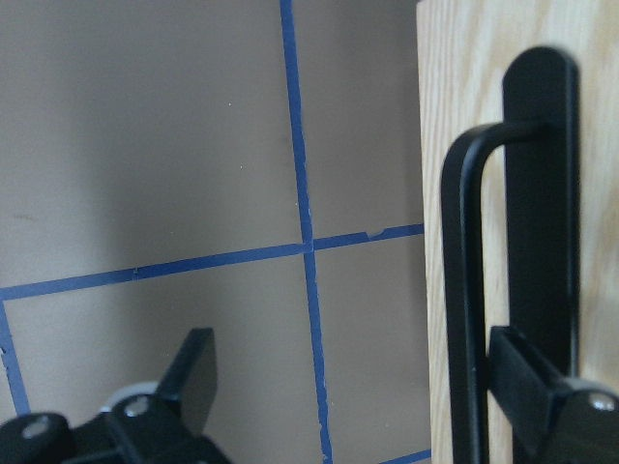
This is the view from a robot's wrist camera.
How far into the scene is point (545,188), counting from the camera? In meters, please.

around 0.171 m

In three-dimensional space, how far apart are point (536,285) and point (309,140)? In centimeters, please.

around 23.1 cm

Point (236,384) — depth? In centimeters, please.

around 39.4 cm

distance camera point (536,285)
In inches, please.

around 7.1 in

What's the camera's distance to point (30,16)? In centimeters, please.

around 30.4 cm

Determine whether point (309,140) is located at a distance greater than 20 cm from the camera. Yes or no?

yes

